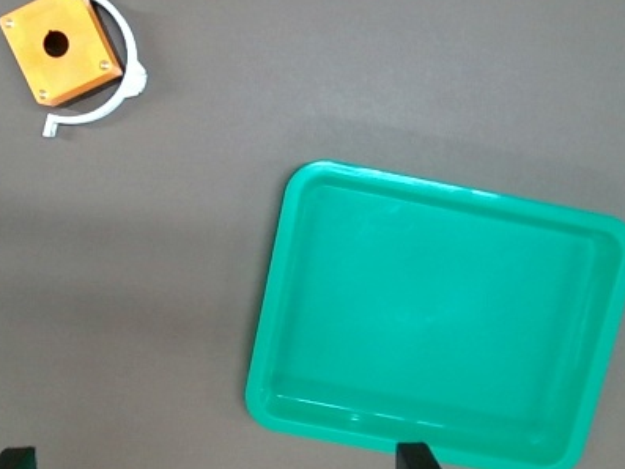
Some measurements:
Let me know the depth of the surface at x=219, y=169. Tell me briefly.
The surface at x=219, y=169 sits about 22.5 inches away.
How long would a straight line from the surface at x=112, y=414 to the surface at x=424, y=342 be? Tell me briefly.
approx 12.6 inches
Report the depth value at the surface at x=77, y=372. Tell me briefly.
Looks like 23.3 inches.
